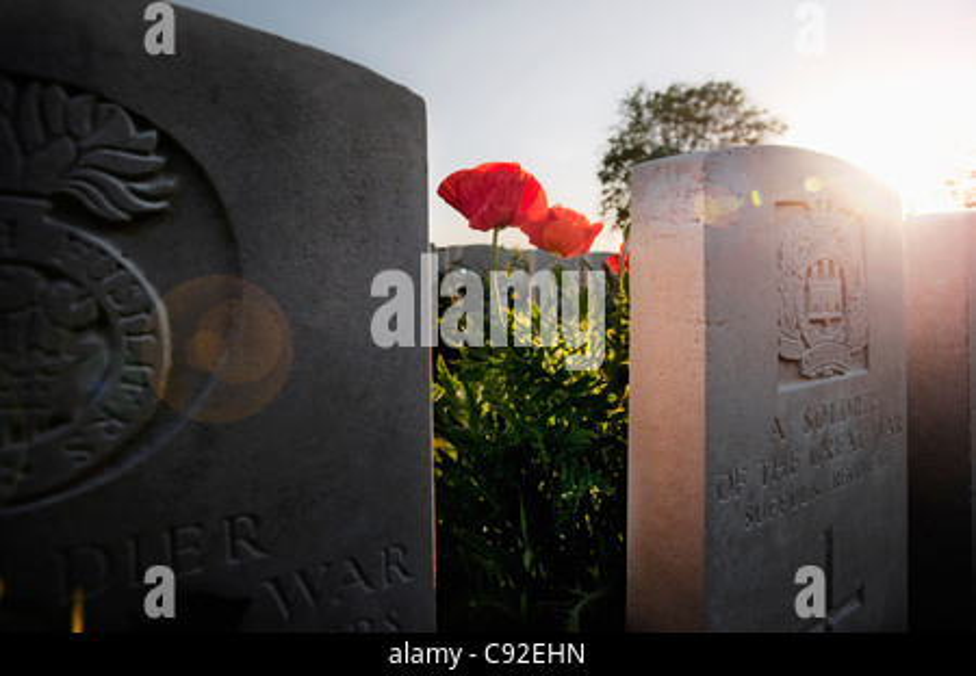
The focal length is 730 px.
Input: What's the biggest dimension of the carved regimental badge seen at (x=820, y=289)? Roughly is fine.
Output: 23cm
